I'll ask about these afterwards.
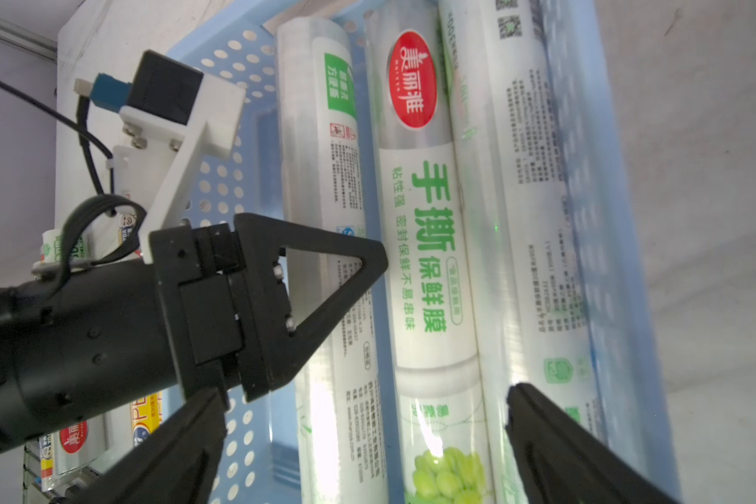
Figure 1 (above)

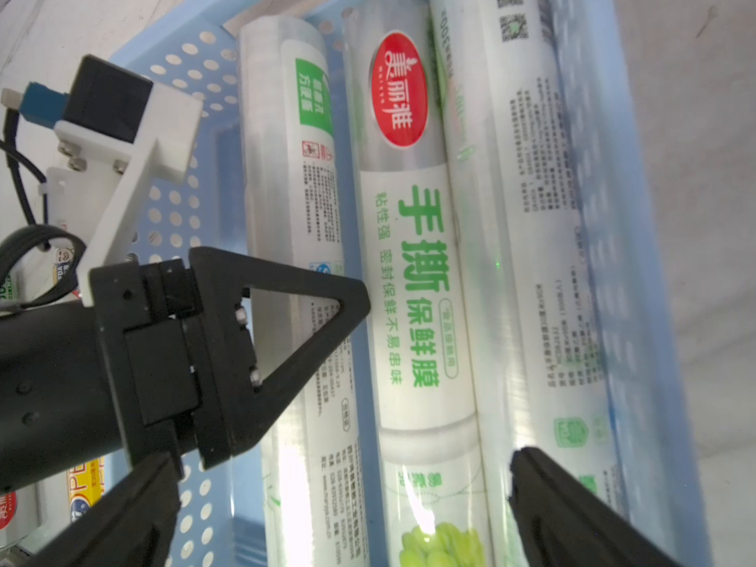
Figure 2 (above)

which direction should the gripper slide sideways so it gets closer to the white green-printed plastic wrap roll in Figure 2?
Right.
